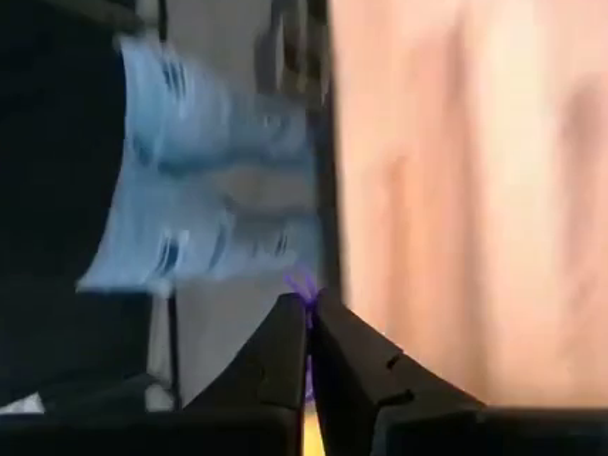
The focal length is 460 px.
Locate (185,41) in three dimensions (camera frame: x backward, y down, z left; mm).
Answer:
(-1866, -766, 489)

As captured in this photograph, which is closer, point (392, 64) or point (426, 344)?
point (426, 344)

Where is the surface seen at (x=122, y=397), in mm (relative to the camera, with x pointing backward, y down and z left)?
(-1600, 611, 655)

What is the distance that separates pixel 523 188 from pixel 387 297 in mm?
103

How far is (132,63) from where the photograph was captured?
0.643m

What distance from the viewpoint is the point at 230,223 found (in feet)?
2.725

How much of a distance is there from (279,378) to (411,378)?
19 mm

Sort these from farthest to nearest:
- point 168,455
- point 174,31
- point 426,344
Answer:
point 174,31 → point 426,344 → point 168,455

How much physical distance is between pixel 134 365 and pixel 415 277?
5.297ft

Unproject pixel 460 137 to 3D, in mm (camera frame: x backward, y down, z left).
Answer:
(-273, -52, -90)

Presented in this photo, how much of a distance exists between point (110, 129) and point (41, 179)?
116 millimetres

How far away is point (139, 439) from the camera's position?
0.109 ft

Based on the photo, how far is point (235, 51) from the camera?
5.414 ft

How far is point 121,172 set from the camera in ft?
2.075

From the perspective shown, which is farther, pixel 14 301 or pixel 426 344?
pixel 14 301

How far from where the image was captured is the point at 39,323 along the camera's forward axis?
1.455 m

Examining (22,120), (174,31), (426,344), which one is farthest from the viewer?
(174,31)

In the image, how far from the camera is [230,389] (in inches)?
2.41

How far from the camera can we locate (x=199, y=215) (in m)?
0.766

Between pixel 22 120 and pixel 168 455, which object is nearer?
pixel 168 455

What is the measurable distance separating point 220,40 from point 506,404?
1.713 m

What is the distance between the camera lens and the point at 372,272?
1.013 feet

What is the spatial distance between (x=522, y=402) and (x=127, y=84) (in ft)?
1.987
